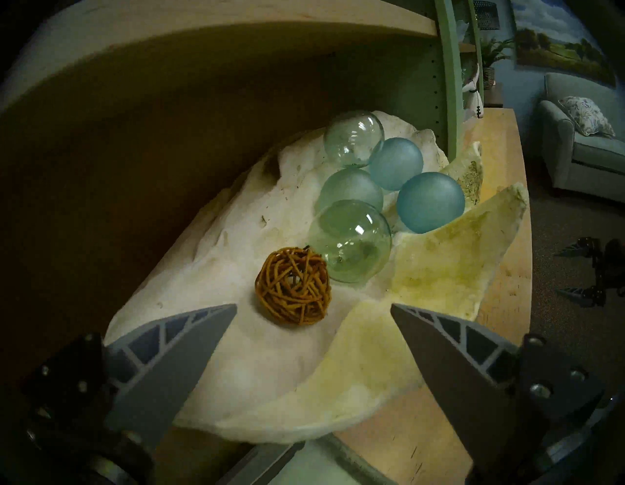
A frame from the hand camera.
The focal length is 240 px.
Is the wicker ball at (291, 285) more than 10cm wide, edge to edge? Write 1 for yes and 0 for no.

0

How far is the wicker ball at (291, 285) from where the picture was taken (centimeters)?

The depth is 21.7cm.

